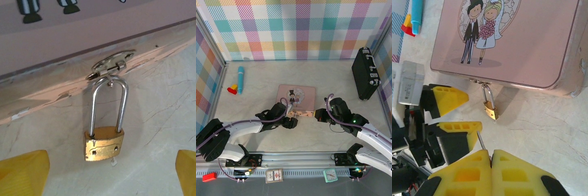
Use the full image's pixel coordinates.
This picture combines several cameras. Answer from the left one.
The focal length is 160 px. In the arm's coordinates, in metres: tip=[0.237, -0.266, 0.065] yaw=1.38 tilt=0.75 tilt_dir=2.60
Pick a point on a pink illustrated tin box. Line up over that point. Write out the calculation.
Pink illustrated tin box: pixel (65, 36)
Spot straight below the gripper: (100, 154)
Gap right in the picture: about -0.031 m
Gap up in the picture: about 0.048 m
Picture right, in the arm's axes = (cos(yaw), sin(yaw)) = (cos(1.38), sin(1.38)) = (0.190, 0.982)
Picture up, in the arm's axes = (-sin(yaw), cos(yaw)) = (-0.982, 0.190)
Move = gap right * picture right + gap up * picture up = -0.031 * (0.190, 0.982) + 0.048 * (-0.982, 0.190) = (-0.053, -0.021) m
New position = tip + move = (0.237, -0.266) + (-0.053, -0.021) = (0.184, -0.287) m
Length of the move = sqrt((-0.053)^2 + (-0.021)^2) = 0.057 m
Lined up to begin with (within 0.02 m)? 0.057 >= 0.02, so no
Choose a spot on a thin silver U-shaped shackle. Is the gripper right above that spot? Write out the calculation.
Thin silver U-shaped shackle: pixel (92, 114)
Spot straight below the gripper: (100, 154)
Gap right in the picture: about -0.008 m
Gap up in the picture: about 0.028 m
Picture right, in the arm's axes = (cos(yaw), sin(yaw)) = (cos(1.38), sin(1.38)) = (0.190, 0.982)
Picture up, in the arm's axes = (-sin(yaw), cos(yaw)) = (-0.982, 0.190)
Move = gap right * picture right + gap up * picture up = -0.008 * (0.190, 0.982) + 0.028 * (-0.982, 0.190) = (-0.029, -0.003) m
New position = tip + move = (0.237, -0.266) + (-0.029, -0.003) = (0.208, -0.269) m
Length of the move = sqrt((-0.029)^2 + (-0.003)^2) = 0.029 m
Lined up (within 0.02 m)? 0.029 >= 0.02, so no
